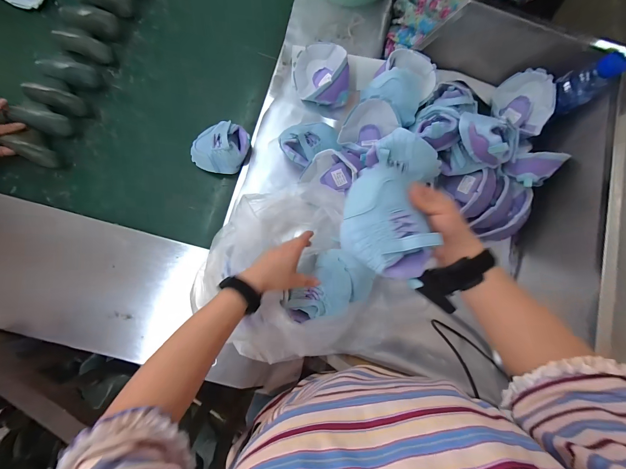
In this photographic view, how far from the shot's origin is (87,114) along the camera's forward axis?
607mm

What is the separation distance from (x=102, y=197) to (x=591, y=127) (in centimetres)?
101.3

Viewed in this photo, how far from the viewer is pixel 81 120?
1.959 feet

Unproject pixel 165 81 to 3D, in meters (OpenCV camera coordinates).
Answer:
(-0.344, -0.358, 0.622)

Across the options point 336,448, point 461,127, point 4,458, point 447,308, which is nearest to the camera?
point 336,448

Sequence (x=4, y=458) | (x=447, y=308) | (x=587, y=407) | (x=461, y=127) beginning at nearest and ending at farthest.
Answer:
(x=587, y=407)
(x=447, y=308)
(x=461, y=127)
(x=4, y=458)

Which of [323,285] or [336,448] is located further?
[323,285]

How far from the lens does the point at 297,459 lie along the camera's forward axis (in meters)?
0.186

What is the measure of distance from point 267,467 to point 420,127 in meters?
0.555

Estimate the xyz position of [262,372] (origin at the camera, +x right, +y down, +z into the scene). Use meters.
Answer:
(-0.101, 0.280, 0.539)

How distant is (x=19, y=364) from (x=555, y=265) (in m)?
0.992

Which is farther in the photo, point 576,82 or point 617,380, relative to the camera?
point 576,82

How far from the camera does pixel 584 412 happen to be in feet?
0.785

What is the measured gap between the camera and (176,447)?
10.37 inches

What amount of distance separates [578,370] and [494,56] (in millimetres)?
624

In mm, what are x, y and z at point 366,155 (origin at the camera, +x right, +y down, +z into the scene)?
(111, -162, 548)

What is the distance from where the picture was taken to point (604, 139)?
0.483m

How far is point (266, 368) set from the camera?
543 millimetres

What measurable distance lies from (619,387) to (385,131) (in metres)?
0.506

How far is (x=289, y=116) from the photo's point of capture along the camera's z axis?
2.050ft

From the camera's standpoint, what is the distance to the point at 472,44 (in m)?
0.585

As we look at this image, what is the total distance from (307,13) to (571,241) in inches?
30.90

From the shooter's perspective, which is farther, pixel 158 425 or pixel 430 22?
pixel 430 22
